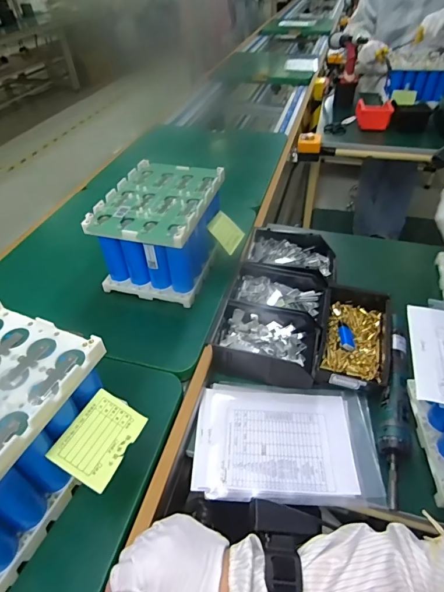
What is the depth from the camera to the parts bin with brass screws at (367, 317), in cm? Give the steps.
Opposite edges: (353, 288), (353, 379)
Actual size parallel to the image plane ≈ 15.0 cm
Apparent size = 379 - 288 = 91 px
Focal length ≈ 370 px
Distance from the camera = focal length * actual size / apparent size = 370 * 15.0 / 91 = 61.0 cm
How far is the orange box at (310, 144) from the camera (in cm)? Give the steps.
Opposite edges: (297, 143), (321, 143)
Actual size parallel to the image plane ≈ 8.0 cm
Apparent size = 321 - 297 = 24 px
Distance from the camera = focal length * actual size / apparent size = 370 * 8.0 / 24 = 123.3 cm
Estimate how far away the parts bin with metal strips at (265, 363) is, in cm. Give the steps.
Opposite edges: (212, 345), (315, 360)
Actual size parallel to the image plane ≈ 17.2 cm
Apparent size = sqrt((315 - 212)^2 + (360 - 345)^2) = 104 px
Distance from the camera = focal length * actual size / apparent size = 370 * 17.2 / 104 = 61.2 cm
